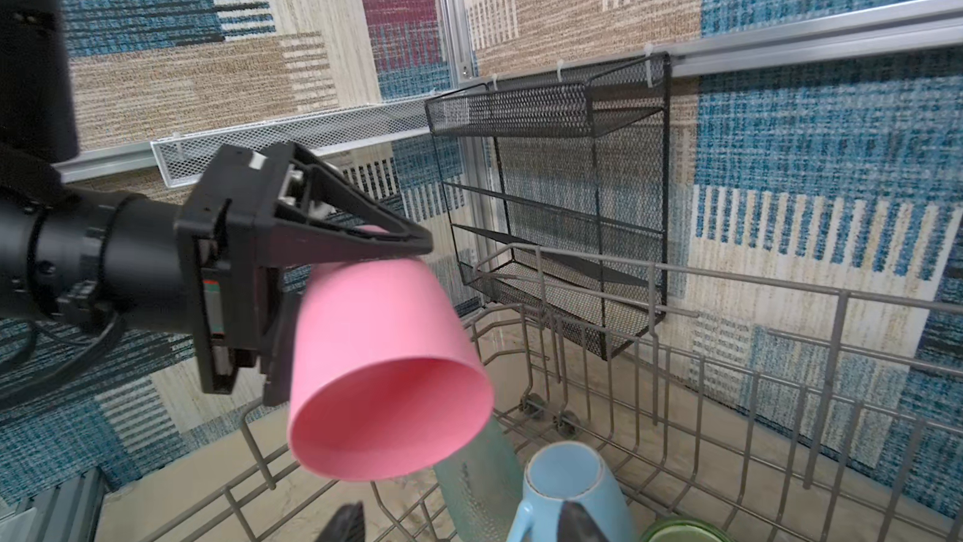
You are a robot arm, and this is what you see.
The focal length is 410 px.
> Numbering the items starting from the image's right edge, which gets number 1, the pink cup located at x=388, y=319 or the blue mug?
the blue mug
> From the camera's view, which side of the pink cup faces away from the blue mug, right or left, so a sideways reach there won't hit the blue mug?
left
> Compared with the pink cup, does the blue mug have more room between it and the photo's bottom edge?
no
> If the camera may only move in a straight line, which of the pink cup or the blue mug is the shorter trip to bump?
the pink cup
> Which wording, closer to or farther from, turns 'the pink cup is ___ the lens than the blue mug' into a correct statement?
closer to
